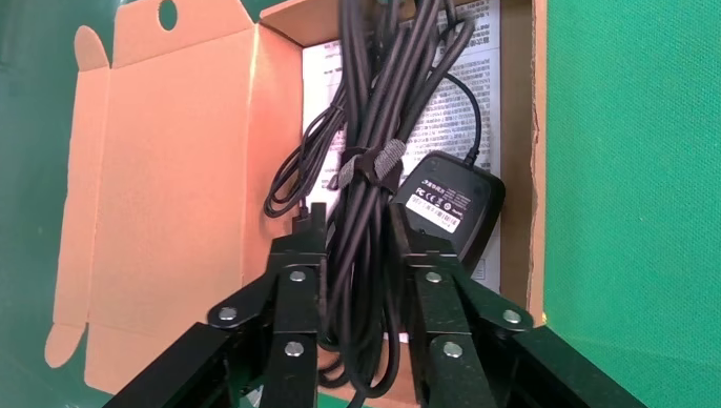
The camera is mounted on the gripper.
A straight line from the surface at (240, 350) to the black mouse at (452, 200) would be 142 mm long.
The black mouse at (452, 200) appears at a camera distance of 221 mm.
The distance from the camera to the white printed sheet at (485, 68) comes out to 240 mm.
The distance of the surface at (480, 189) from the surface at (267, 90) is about 133 mm.
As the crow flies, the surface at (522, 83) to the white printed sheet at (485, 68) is 21 mm.
